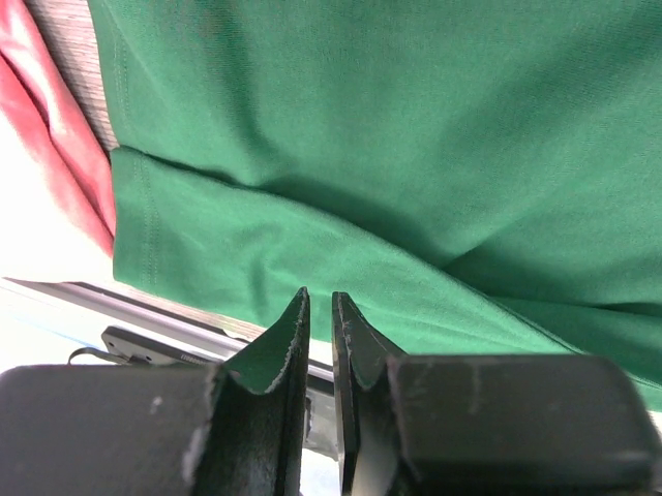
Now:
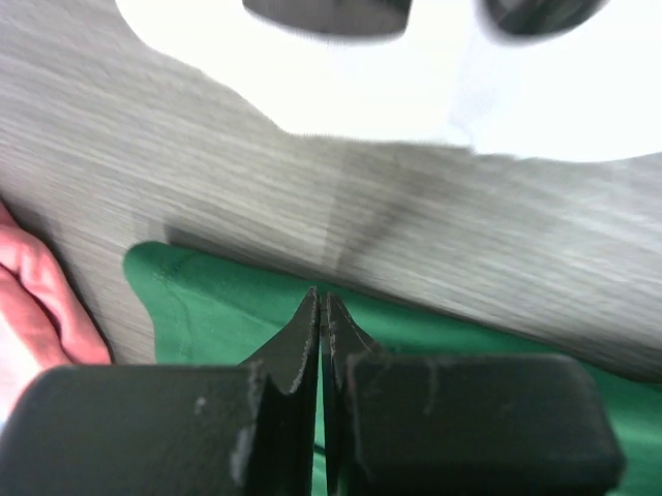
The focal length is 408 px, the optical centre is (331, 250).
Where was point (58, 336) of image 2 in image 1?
[46, 126]
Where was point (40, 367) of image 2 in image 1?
[29, 159]
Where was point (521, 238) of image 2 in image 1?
out of view
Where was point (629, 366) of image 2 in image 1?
out of view
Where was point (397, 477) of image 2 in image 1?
on the gripper
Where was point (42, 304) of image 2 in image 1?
[21, 75]
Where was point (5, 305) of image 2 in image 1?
out of view
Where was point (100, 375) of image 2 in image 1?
on the gripper
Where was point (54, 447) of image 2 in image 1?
on the gripper
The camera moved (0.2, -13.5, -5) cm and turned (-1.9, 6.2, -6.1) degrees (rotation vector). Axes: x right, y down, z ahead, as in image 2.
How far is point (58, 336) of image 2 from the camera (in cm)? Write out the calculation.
In image 1: (46, 126)
Lens distortion: small
Corrected for the turn = (46, 126) rotated by (1.9, -6.2, 6.1) degrees = (-12, 64)
Shift in y = 64 − 336 = -272 px
Pixels from centre = 64 − 250 = -186 px
Depth = (focal length × move down − pixels from centre × move ahead) / shift = (408 × (-13.5) − (-186) × (-5)) / (-272) = (-5508 − 930) / (-272) = -6438 / (-272) = 23.7 cm
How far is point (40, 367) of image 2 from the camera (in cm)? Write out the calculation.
In image 1: (29, 159)
Lens distortion: small
Corrected for the turn = (29, 159) rotated by (1.9, -6.2, 6.1) degrees = (-35, 98)
Shift in y = 98 − 367 = -269 px
Pixels from centre = 98 − 250 = -152 px
Depth = (focal length × move down − pixels from centre × move ahead) / shift = (408 × (-13.5) − (-152) × (-5)) / (-269) = (-5508 − 760) / (-269) = -6268 / (-269) = 23.3 cm
